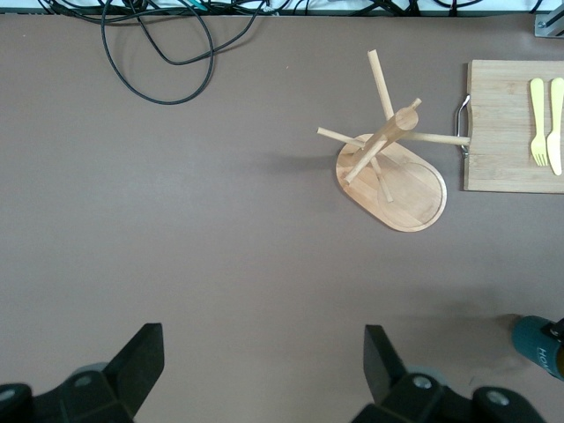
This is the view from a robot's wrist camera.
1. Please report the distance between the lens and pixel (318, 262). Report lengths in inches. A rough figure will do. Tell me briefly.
Roughly 26 inches.
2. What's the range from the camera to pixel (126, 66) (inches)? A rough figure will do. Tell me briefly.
I'd estimate 26 inches.
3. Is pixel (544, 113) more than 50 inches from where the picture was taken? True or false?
false
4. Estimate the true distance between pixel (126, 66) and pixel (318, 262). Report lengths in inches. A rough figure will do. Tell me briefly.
They're about 21 inches apart.
